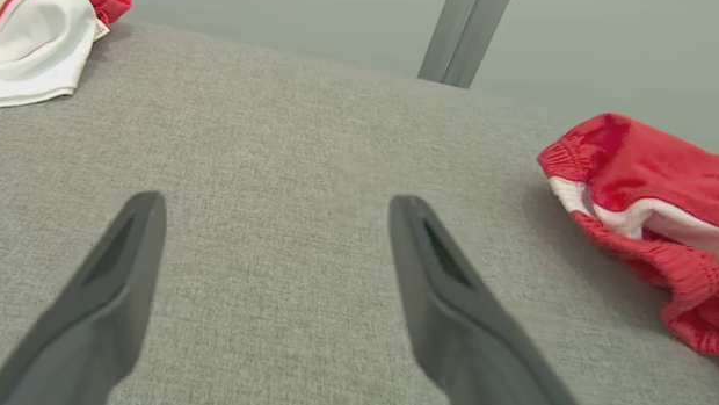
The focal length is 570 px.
Prompt: What's the range from the camera to the point at (55,101) (mm)? Tell me briefly.
Response: It's roughly 291 millimetres from the lens.

Prompt: Which of these is closer to the viewer: the point at (454,125) or the point at (588,167)? Tell me briefly.
Response: I'd say the point at (588,167).

Prompt: How far into the scene is the point at (260,137), counting from the camera (mm)? Tell me briefly.
Response: Somewhere near 314 millimetres.

